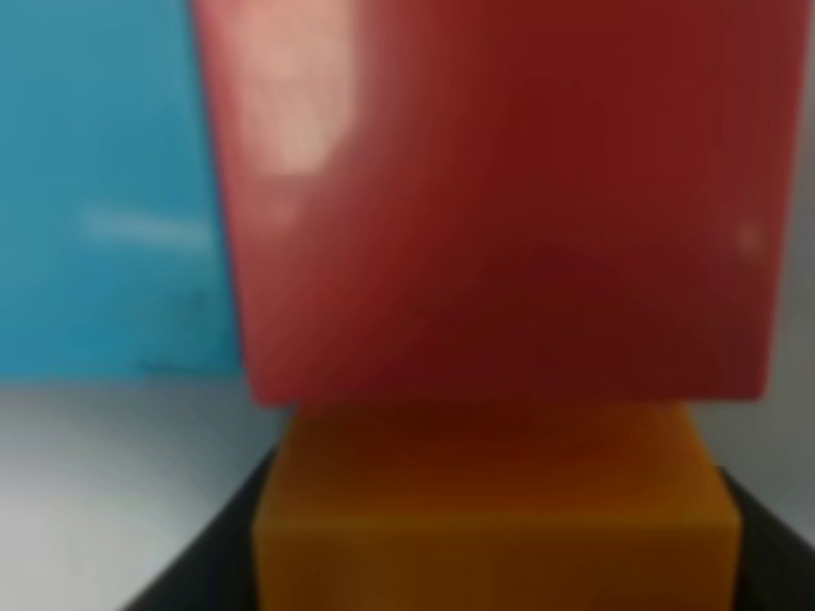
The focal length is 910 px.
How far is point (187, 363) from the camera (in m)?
0.076
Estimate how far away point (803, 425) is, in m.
0.118
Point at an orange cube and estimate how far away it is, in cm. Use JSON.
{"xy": [464, 505], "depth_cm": 8.6}
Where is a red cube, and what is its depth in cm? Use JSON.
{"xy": [505, 106], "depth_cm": 6.8}
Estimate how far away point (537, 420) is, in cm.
9.8
